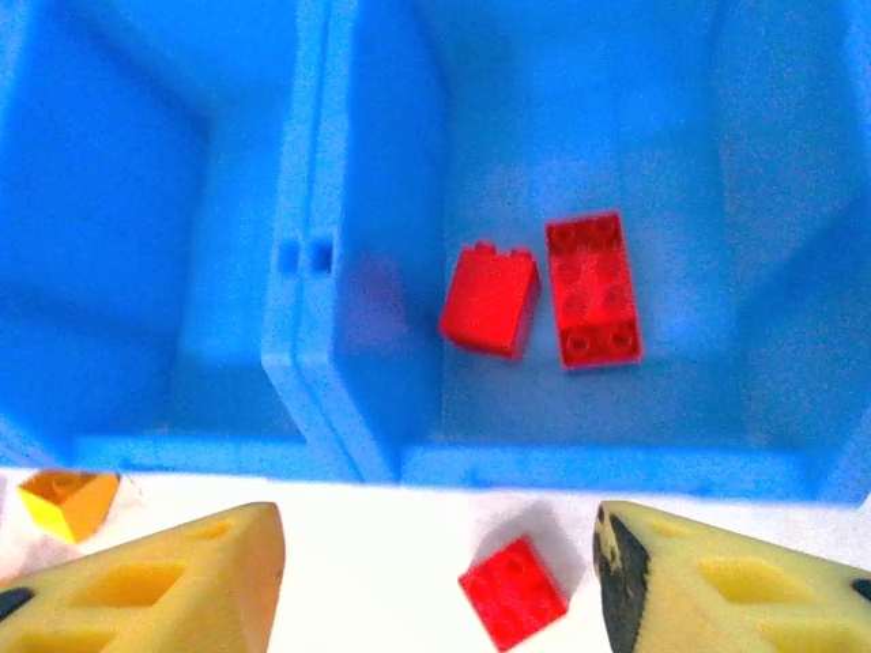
What is the forward (approach-axis) distance from the jaw tips to the flat red eight-stud brick at <594, 289>? No need to be exact. 5 inches.
Operator question: how far should I jog the arm left/right and up/down to center on the small red brick at <513, 592>? No need to be exact. Right by 1 inch, down by 4 inches.
aligned with the smaller red block within 2 inches? Yes or no? Yes.
Would moving the gripper 6 inches in its pointing direction leave it still before the small red brick at <513, 592>? Yes or no? No.
Robot, how far forward along the approach axis is the smaller red block from your fingertips? No need to be exact. 5 inches.
